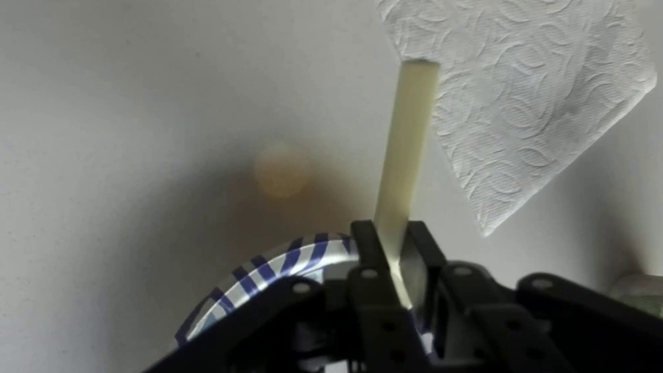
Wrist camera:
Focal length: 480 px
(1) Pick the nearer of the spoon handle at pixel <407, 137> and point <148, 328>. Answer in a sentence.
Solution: The spoon handle at pixel <407, 137> sits closer.
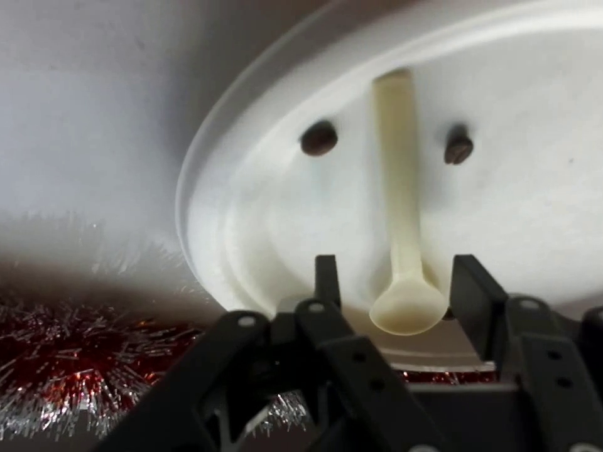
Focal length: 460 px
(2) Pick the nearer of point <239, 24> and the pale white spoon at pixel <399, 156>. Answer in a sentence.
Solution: Point <239, 24> sits closer.
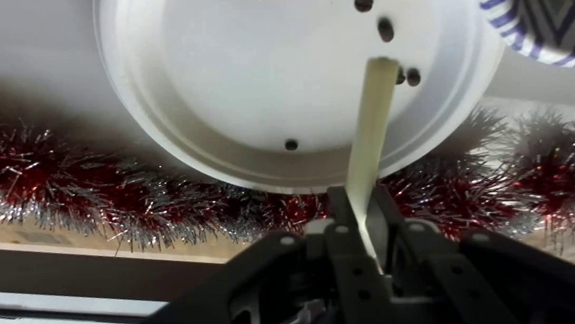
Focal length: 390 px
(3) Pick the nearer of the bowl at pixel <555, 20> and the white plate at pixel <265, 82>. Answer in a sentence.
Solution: The bowl sits closer.
